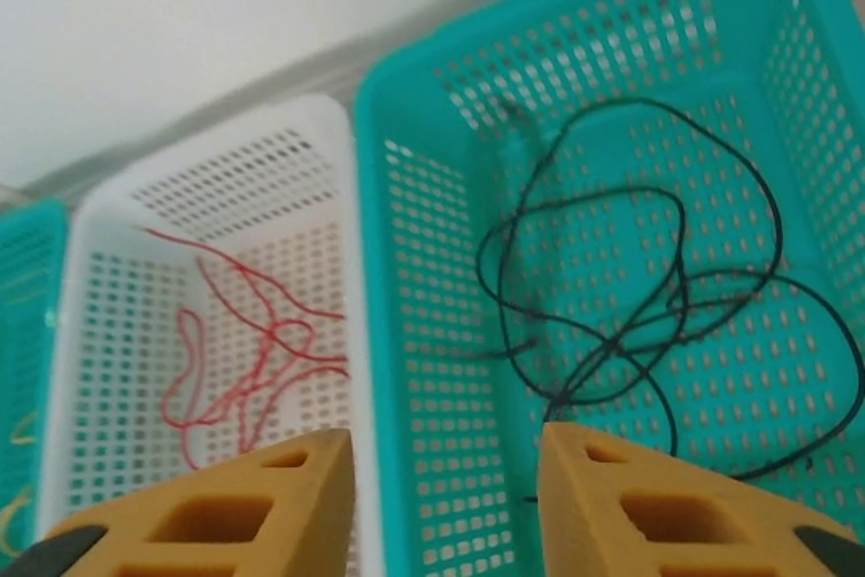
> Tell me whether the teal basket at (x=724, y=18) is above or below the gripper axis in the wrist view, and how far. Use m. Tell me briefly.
Shift 0.015 meters up to line up.
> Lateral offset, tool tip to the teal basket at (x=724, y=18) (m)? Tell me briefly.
Something like 0.158 meters to the right.
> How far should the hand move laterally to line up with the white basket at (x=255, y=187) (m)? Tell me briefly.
My estimate is 0.151 meters to the left.
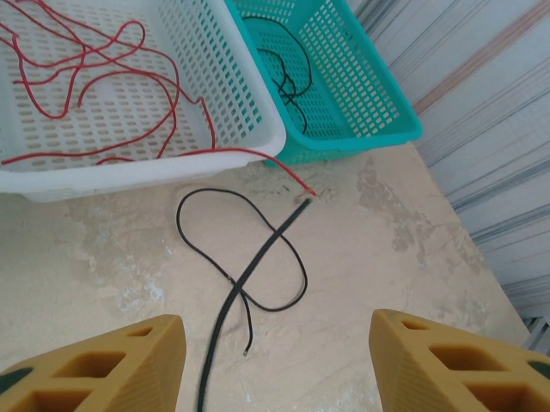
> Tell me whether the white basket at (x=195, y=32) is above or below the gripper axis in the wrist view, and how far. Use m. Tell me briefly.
Shift 0.082 meters up to line up.
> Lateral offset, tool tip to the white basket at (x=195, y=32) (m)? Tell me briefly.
Something like 0.099 meters to the left.
